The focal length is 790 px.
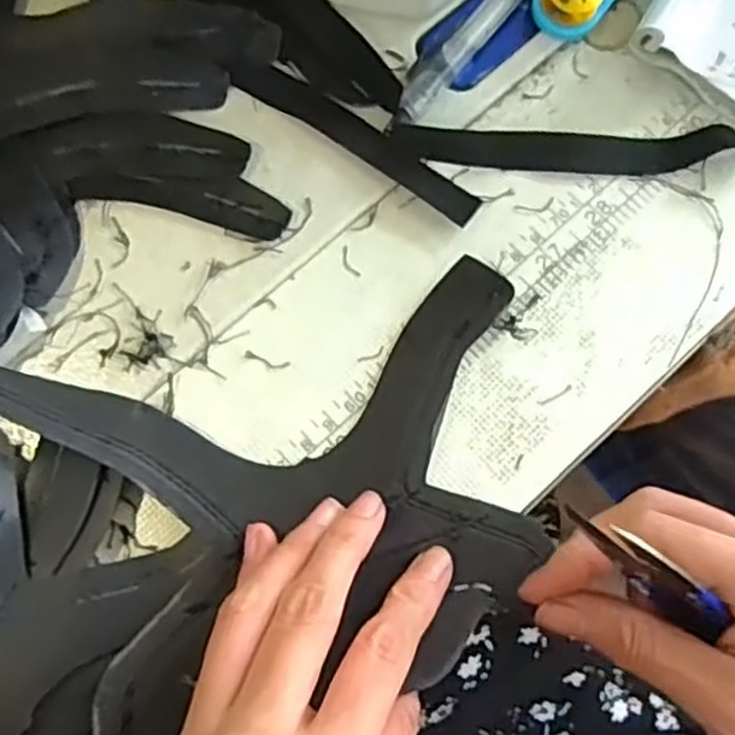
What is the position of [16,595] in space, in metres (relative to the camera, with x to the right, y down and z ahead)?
(-0.107, 0.069, 0.245)

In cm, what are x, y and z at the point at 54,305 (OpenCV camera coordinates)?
(-10.7, -2.2, 27.4)

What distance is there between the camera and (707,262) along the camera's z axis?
273 mm

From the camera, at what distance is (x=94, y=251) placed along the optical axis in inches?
10.95

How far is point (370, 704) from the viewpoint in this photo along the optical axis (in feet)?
0.658

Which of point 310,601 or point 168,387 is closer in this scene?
point 310,601

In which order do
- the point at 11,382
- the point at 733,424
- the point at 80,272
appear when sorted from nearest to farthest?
the point at 11,382, the point at 80,272, the point at 733,424

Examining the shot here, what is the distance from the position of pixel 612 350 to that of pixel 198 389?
143 mm

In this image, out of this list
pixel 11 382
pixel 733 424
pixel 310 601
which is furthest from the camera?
pixel 733 424

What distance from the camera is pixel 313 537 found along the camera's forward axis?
24.1 cm

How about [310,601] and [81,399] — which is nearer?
[310,601]

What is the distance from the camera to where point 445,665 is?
9.17 inches

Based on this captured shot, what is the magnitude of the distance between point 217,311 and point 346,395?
5.4 centimetres

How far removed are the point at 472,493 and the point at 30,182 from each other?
0.600 feet

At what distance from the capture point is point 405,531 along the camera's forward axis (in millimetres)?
254

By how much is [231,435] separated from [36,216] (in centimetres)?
10.0

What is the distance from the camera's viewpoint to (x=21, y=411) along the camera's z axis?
25.2 cm

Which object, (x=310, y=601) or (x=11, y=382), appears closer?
(x=310, y=601)

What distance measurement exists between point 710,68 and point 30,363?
0.853 feet

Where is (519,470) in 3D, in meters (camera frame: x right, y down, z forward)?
(0.050, 0.034, 0.260)

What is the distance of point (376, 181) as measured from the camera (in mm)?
287

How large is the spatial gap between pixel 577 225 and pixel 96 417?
0.582 ft

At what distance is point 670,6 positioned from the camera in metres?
0.274
